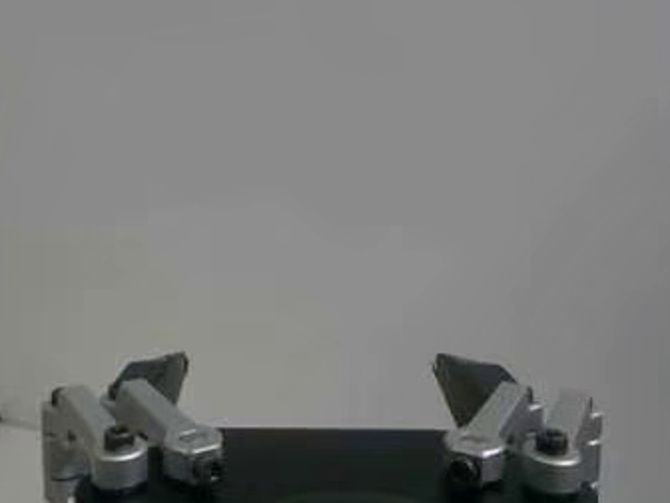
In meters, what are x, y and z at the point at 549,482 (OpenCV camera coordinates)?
(0.048, 0.051, 0.155)

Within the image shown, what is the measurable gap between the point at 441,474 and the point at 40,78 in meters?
0.570

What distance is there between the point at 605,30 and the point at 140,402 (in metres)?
0.447

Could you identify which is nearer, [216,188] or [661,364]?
[661,364]

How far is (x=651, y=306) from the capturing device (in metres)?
0.507

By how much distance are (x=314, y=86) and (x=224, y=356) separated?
0.245m

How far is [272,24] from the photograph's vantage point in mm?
541

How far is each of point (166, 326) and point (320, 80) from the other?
256 millimetres

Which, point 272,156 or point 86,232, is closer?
point 272,156

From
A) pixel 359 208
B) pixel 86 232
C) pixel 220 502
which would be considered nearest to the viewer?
pixel 220 502

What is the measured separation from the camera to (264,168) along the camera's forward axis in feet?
1.825

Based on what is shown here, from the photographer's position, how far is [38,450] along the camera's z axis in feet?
1.944

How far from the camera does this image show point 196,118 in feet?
1.855

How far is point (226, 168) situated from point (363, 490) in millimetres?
445

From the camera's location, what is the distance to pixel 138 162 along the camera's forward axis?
58.2cm

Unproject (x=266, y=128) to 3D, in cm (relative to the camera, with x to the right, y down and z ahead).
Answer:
(-5.9, -10.4, 55.2)

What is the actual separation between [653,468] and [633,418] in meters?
0.040

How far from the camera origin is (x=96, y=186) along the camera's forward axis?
23.39 inches

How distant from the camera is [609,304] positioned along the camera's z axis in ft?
1.682

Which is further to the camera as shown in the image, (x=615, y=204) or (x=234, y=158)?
(x=234, y=158)

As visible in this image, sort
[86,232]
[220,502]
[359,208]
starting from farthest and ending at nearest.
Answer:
[86,232], [359,208], [220,502]

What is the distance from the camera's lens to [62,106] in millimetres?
592

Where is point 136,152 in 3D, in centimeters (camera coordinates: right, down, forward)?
(-18.0, -8.9, 58.1)
